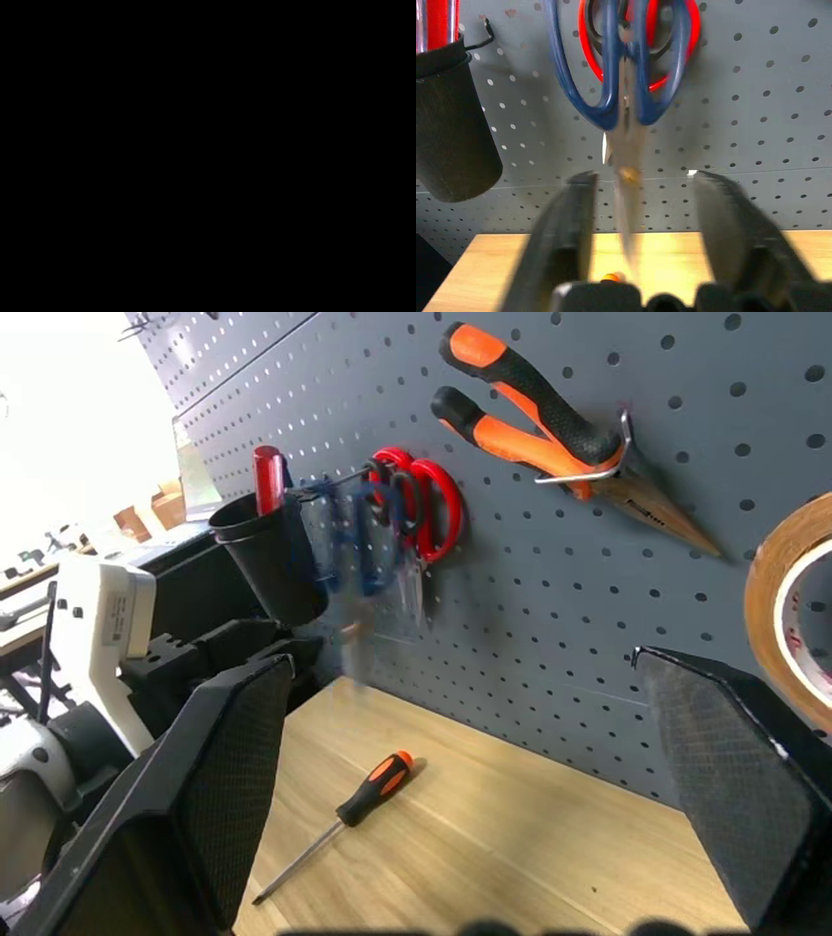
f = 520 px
From the viewpoint of this photo, the screwdriver at [341, 823] is forty-six centimetres away.
The point at [429, 436] sits deeper in the scene than the point at [761, 714], by twenty-six centimetres.
The difference in camera distance, the point at [246, 538] minus the point at [668, 567], is sixteen centimetres.
The picture puts the point at [258, 778] at a depth of nine centimetres.
The z-distance from the camera to the point at [84, 628] is twenty-one centimetres.
Seen from the camera, the point at [228, 752] lies at a depth of eight centimetres.
The Euclidean distance from the point at [228, 752] to the screwdriver at [341, 823] measures forty-two centimetres.
